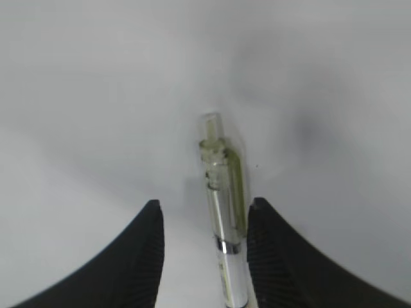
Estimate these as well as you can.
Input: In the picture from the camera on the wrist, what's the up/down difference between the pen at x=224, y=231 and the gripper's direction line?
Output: Down by 1.9 centimeters
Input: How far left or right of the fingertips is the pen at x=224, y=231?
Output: Right by 0.9 centimeters
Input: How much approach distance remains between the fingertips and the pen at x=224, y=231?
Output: 1.0 centimeters
